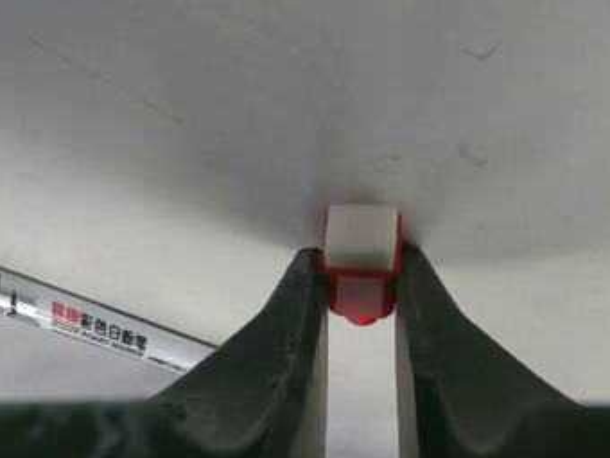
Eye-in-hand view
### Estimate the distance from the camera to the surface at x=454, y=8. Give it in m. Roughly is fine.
0.08

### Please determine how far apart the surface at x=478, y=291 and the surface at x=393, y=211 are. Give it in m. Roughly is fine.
0.04

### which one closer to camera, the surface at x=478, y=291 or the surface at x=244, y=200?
surface at x=244, y=200

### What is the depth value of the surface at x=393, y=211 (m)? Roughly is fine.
0.13

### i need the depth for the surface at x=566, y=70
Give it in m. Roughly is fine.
0.09

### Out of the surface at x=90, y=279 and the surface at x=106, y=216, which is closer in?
surface at x=106, y=216

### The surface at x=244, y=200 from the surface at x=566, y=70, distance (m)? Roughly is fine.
0.07

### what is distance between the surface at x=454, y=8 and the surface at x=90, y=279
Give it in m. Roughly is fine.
0.14

